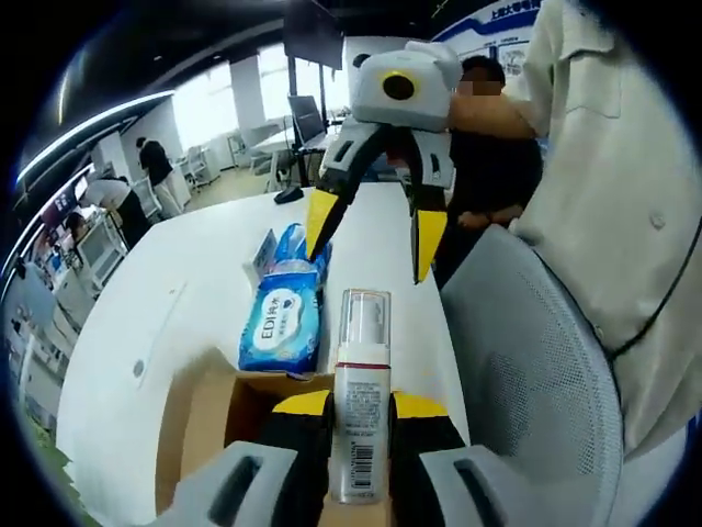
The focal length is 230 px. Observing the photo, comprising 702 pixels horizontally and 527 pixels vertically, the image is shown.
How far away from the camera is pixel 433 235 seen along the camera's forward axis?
0.448 feet

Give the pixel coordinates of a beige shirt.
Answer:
[625,165]

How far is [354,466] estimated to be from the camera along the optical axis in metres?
0.084

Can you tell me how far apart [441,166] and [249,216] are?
25.85 inches

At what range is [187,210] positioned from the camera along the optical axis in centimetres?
253.9

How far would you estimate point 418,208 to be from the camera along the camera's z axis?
13.9 cm

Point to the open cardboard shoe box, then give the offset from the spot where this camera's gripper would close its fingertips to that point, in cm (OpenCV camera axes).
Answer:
(203, 412), offset (-19.6, 10.8, 8.3)

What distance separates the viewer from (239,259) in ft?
1.610

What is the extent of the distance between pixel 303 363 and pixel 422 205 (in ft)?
0.766

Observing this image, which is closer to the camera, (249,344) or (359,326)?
(359,326)

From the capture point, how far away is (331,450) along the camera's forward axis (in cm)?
8.6

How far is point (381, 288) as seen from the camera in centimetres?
40.7

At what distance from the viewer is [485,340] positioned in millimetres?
302

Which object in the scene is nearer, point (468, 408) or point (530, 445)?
point (530, 445)

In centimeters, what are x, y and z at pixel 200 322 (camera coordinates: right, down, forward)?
(-31.6, 7.1, 36.8)

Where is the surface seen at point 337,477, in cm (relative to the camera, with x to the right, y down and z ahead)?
(-1.2, 9.1, 8.2)

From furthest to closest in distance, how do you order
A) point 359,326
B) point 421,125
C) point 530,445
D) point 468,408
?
point 468,408 → point 530,445 → point 421,125 → point 359,326

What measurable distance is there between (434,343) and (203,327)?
41.1 cm

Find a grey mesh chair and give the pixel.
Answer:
[527, 373]

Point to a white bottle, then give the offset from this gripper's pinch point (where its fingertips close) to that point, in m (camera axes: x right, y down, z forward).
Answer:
(362, 384), offset (0.003, -0.005, -0.025)

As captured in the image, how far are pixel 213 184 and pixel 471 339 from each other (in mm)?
4375
